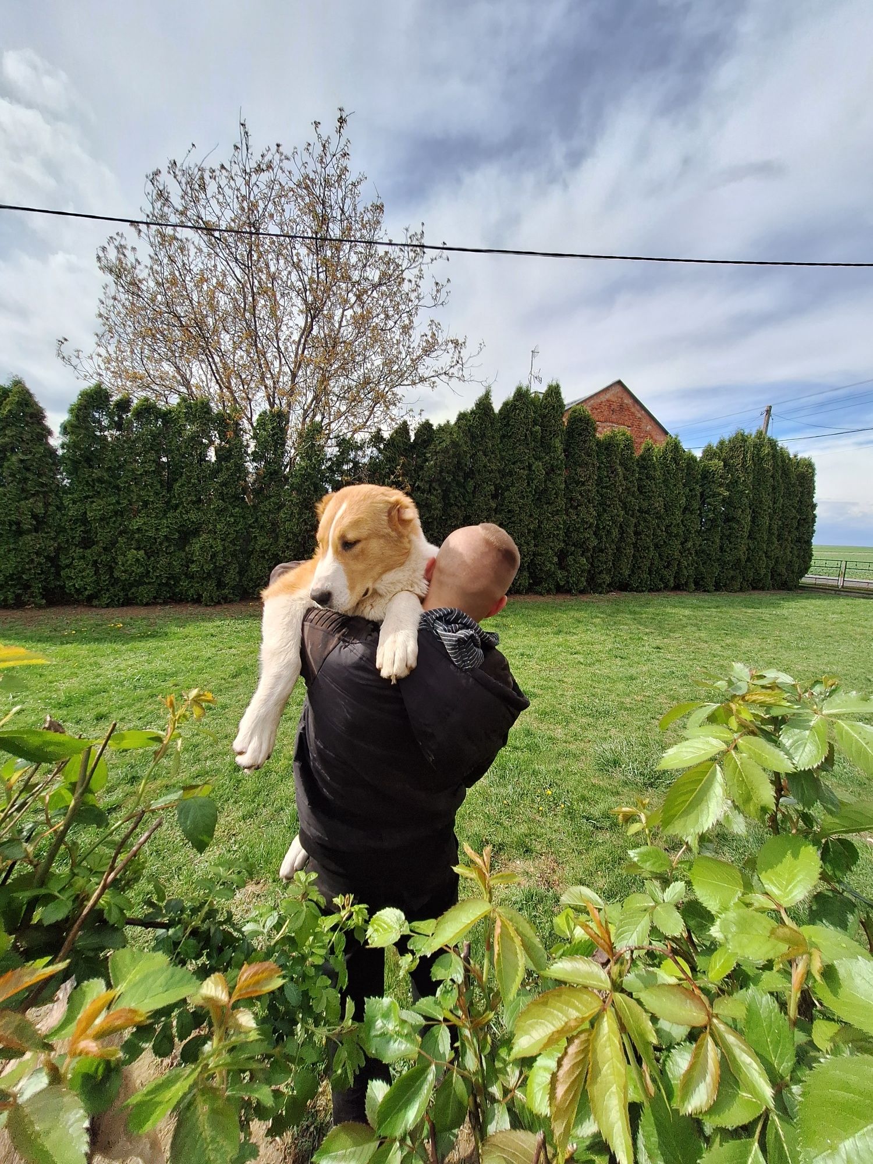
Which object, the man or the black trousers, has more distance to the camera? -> The black trousers.
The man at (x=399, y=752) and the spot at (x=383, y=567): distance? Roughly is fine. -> 0.6 meters.
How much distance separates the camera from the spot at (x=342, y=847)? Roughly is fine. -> 1.6 meters.
